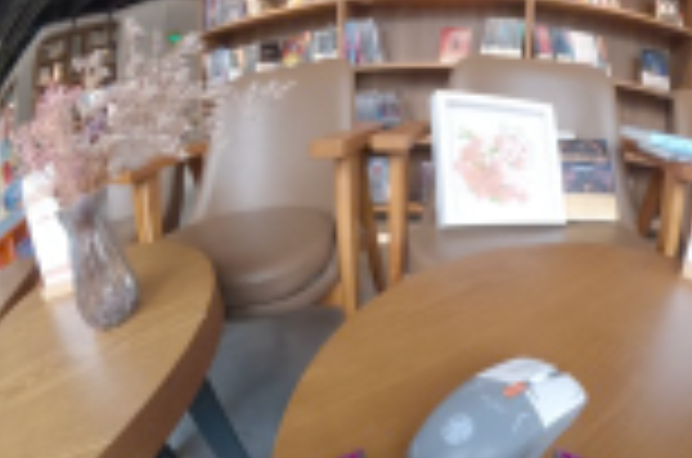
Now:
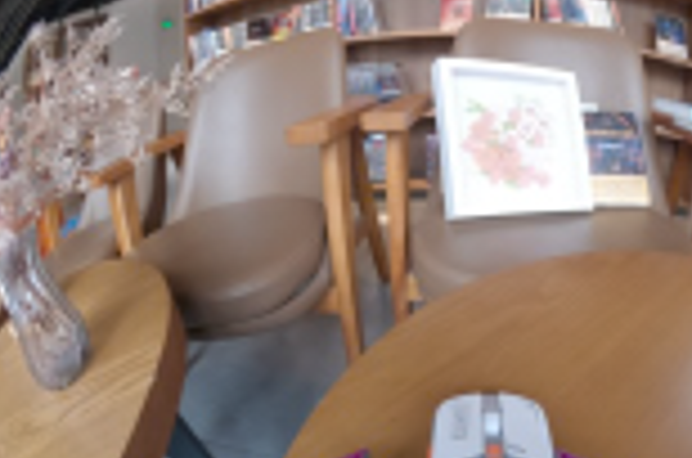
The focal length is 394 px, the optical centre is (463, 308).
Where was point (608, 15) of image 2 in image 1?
[595, 50]
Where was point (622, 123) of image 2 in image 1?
[595, 149]
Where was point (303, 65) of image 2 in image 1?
[317, 90]
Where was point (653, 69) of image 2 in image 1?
[637, 101]
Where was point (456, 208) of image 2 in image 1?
[446, 218]
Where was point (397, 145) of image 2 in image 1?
[399, 164]
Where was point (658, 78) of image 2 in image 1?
[642, 110]
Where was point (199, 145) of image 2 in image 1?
[219, 157]
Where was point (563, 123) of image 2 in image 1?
[541, 148]
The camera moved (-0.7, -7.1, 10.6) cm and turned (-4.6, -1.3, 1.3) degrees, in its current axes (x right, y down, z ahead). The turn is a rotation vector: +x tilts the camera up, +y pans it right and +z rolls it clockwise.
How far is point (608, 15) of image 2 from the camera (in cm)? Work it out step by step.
Match in image 1: (595, 50)
Lens distortion: too large to triangulate
Depth by eye ≈ 124.0 cm
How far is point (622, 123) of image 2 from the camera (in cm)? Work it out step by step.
Match in image 1: (595, 149)
Lens distortion: too large to triangulate
Depth by eye ≈ 72.7 cm
